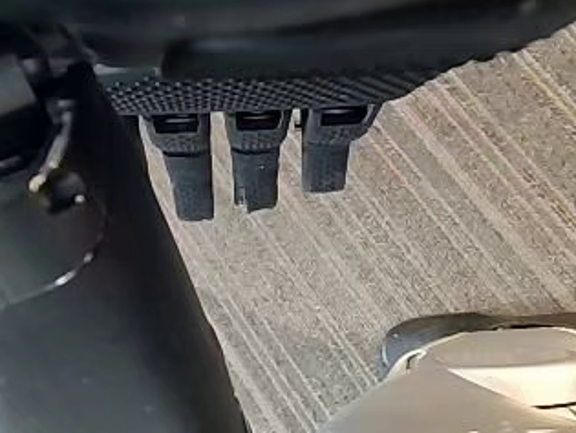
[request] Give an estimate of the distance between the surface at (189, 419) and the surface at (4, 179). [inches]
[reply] 1.8 inches.
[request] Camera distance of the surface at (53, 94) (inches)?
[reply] 2.3 inches.
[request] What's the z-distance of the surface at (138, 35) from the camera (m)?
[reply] 0.055 metres.
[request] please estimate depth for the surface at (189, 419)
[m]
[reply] 0.080 metres.
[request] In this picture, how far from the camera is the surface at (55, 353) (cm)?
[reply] 6.7 centimetres.
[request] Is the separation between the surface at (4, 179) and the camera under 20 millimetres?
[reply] Nope.
